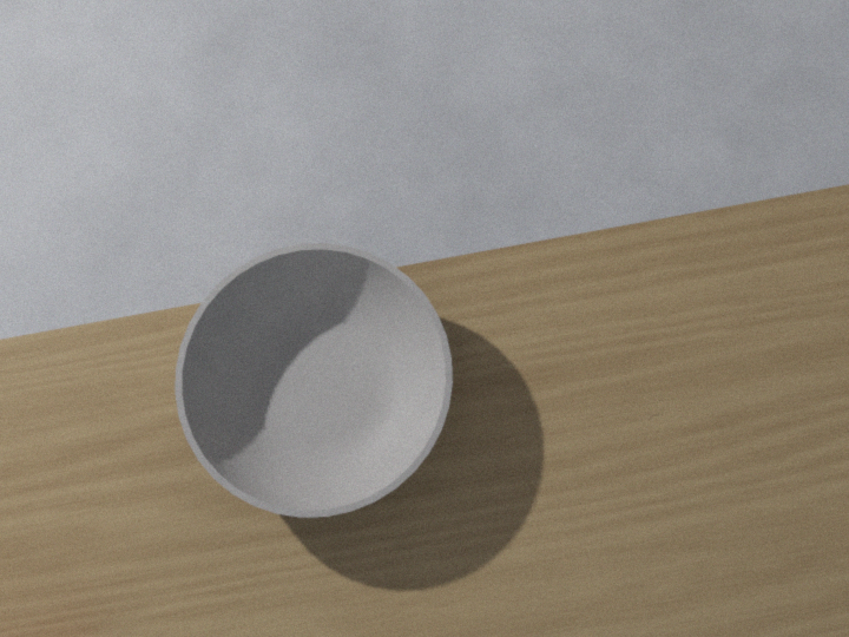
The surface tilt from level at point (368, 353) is 0 deg.
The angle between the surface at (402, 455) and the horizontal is 53 deg.
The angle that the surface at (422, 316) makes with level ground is 65 deg.
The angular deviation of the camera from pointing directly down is 14 deg.
